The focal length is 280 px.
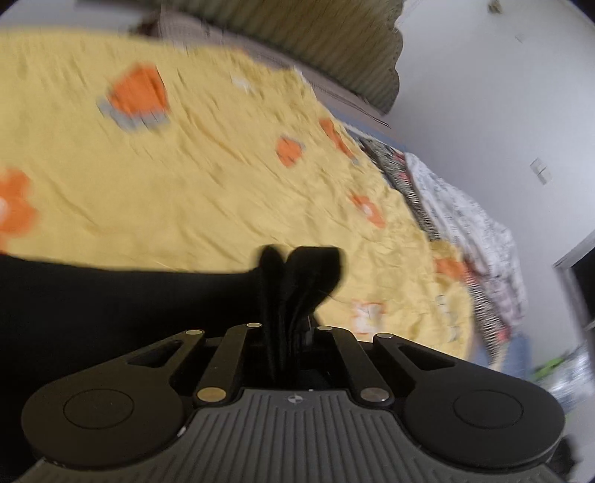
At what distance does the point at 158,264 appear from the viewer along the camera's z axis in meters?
0.205

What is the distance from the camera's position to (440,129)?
1568 millimetres

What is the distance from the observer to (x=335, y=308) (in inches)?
12.02

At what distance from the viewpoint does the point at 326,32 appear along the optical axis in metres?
1.125

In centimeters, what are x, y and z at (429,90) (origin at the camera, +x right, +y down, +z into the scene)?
(94.5, -114.7, 156.2)

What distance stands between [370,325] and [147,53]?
59.9cm

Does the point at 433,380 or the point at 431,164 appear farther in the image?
the point at 431,164

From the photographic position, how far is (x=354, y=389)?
0.064 metres

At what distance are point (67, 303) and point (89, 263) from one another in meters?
0.039

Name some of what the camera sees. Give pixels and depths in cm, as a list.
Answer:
- yellow bedspread (193, 186): 27.3 cm
- black pants (112, 297): 16.1 cm

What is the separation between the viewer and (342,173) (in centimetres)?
52.6

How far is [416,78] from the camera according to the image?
5.293 ft

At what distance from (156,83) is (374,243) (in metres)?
0.429

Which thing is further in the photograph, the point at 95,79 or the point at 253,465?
the point at 95,79

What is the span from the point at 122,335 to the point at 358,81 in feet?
6.118

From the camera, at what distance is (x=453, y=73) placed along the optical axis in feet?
4.542

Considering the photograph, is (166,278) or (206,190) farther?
(206,190)

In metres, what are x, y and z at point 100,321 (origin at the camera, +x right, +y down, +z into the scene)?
(-0.128, 0.045, 0.147)
